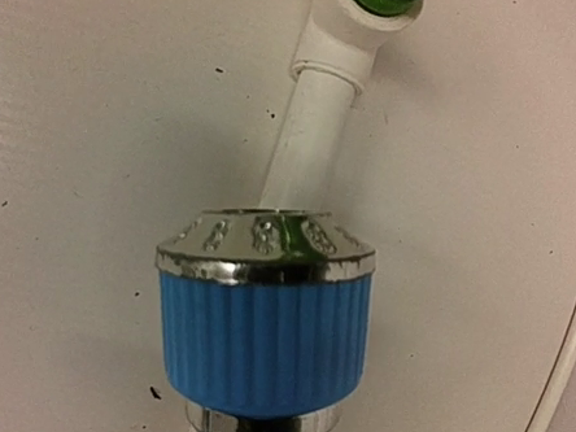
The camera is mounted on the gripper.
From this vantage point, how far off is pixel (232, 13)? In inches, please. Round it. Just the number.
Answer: 7
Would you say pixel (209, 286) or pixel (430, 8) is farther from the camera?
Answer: pixel (430, 8)
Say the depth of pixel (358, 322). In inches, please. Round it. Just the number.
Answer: 3
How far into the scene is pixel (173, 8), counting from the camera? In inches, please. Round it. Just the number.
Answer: 7
